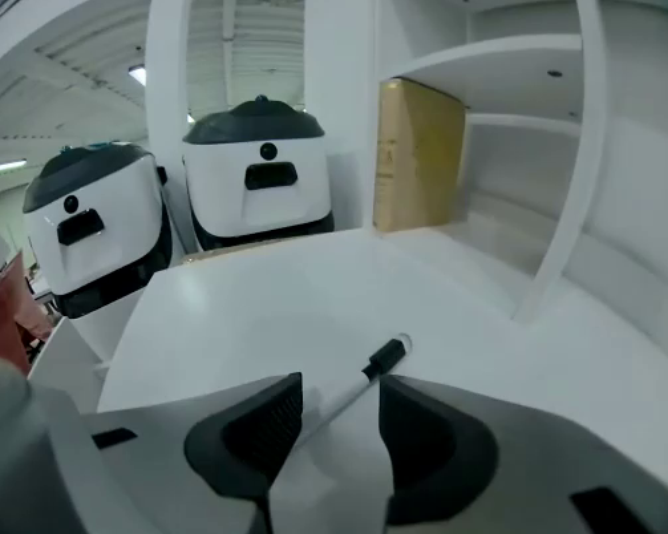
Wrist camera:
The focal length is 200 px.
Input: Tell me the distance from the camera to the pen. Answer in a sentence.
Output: The camera sees the pen at a depth of 0.128 meters.
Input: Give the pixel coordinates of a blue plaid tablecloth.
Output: I can't spot any blue plaid tablecloth.
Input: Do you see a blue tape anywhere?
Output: No
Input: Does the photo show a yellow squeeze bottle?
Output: No
